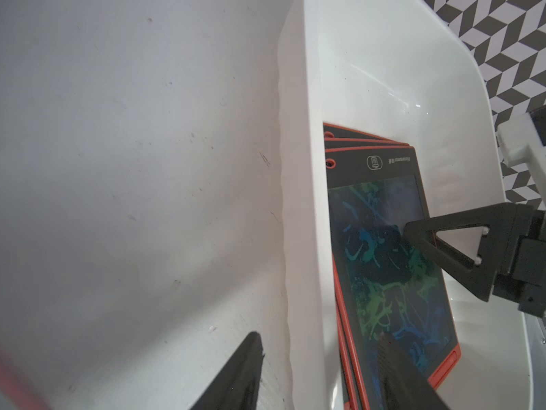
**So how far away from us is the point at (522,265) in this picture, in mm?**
128 mm

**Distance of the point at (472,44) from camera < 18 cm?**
no

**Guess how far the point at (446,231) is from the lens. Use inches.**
6.9 in

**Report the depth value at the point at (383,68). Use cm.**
22.9 cm

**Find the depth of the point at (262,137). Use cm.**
16.9 cm

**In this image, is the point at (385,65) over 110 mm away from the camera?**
yes

